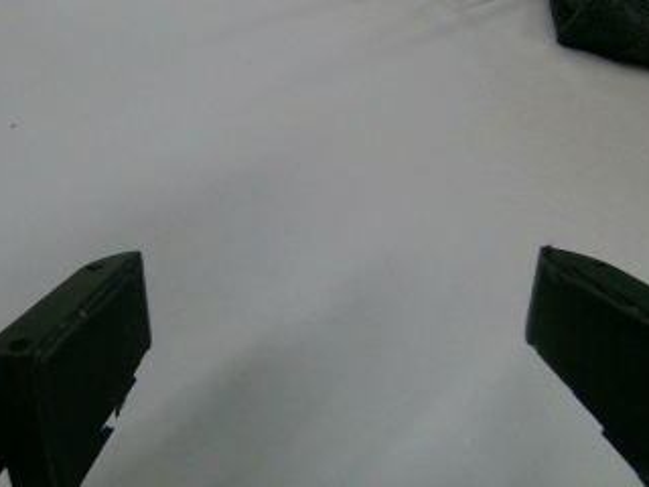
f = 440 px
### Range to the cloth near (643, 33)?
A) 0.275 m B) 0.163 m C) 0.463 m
A) 0.275 m

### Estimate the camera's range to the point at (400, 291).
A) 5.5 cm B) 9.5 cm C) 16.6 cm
C) 16.6 cm

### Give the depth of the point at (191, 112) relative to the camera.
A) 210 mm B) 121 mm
A) 210 mm

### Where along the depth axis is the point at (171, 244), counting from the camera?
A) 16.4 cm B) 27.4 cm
A) 16.4 cm

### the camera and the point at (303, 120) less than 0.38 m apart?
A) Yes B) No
A) Yes

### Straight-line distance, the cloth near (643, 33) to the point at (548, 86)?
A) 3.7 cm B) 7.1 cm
B) 7.1 cm

